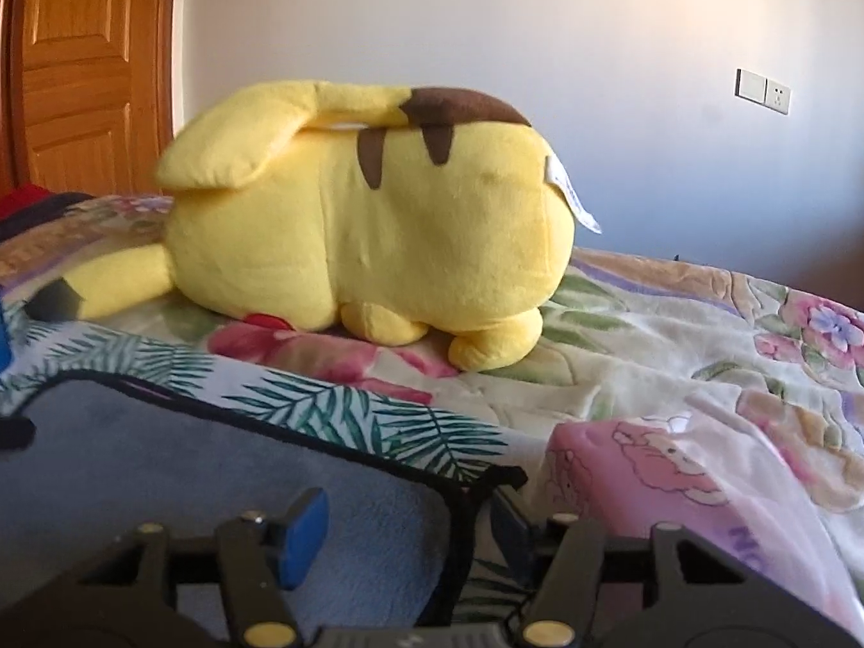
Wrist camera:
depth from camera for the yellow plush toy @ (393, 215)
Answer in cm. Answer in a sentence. It's about 33.7cm away.
